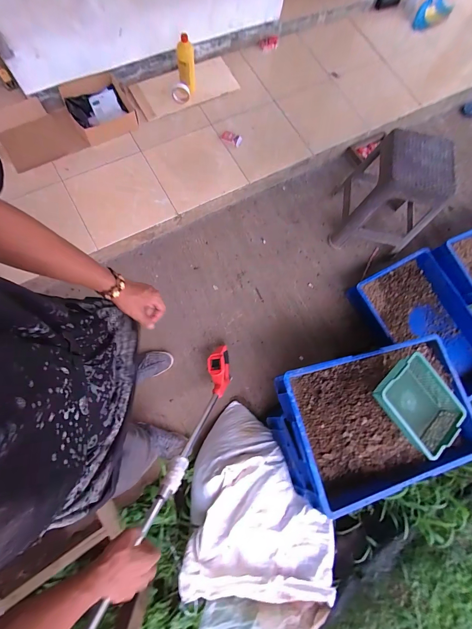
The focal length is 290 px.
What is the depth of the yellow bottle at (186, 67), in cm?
140.3
